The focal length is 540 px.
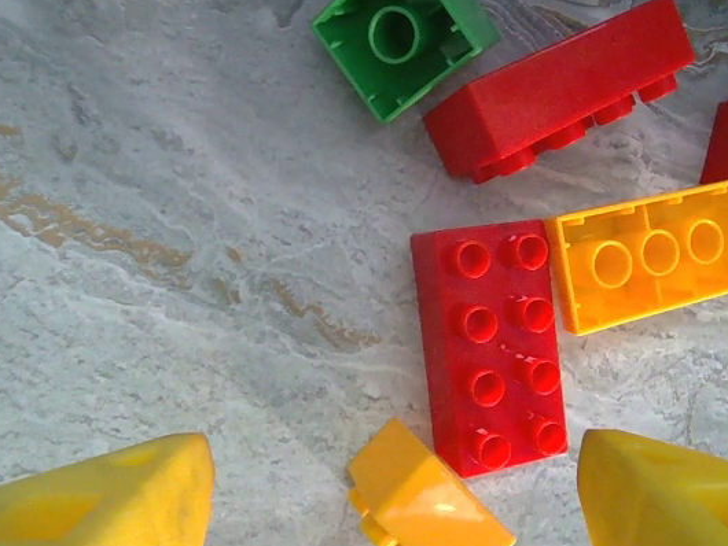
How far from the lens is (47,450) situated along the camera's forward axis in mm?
133

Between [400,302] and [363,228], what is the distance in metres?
0.02

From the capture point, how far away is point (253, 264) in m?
0.14

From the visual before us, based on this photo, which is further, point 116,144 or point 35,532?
point 116,144

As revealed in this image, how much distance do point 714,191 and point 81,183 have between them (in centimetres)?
17.0

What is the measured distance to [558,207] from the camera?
0.530 ft

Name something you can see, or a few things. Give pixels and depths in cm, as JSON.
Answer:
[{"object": "orange-yellow brick", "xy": [654, 257], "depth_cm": 14.8}, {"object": "small orange brick", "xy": [427, 506], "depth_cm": 12.1}]

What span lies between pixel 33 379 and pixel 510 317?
0.386ft

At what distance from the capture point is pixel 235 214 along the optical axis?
0.14m

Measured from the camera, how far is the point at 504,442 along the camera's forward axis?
5.28 inches

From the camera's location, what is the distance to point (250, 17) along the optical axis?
141 millimetres

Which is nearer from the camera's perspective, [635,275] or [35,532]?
[35,532]

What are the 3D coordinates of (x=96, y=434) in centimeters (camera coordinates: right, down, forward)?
(-6.6, 4.0, 13.6)

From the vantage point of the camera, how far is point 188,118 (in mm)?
138

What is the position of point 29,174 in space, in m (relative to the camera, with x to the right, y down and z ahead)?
(-0.080, -0.024, 0.131)

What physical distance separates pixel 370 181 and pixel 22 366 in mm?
98

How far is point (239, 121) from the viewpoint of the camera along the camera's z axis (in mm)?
141

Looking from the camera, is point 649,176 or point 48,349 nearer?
point 48,349
